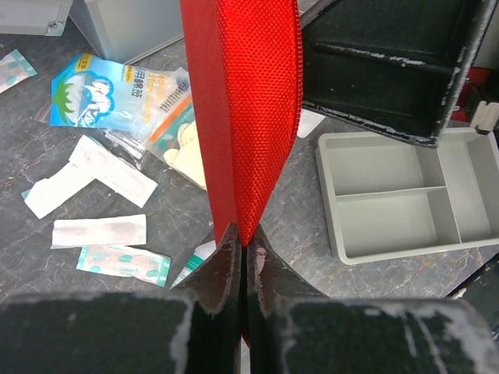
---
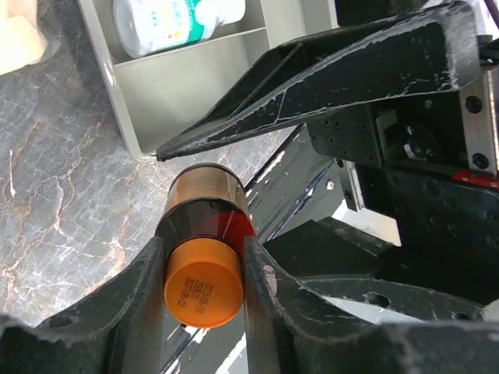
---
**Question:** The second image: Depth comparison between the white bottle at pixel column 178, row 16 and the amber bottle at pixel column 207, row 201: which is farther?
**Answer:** the white bottle

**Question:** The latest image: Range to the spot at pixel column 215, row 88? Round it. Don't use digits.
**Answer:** fourteen inches

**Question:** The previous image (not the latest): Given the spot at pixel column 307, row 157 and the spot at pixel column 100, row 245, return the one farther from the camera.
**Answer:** the spot at pixel column 307, row 157

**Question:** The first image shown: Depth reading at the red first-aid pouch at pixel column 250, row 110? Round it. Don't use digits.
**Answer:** four inches

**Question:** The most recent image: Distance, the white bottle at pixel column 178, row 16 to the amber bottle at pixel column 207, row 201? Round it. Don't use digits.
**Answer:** seven inches

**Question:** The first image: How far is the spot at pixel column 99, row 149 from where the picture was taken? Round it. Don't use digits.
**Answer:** thirteen inches

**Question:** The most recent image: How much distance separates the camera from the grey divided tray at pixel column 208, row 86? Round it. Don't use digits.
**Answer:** thirteen inches

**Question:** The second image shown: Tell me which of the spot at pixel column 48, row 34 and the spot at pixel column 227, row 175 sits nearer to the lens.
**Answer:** the spot at pixel column 227, row 175

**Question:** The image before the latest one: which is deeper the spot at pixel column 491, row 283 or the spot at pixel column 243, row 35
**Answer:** the spot at pixel column 491, row 283

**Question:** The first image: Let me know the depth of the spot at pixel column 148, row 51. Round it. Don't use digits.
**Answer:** fifteen inches

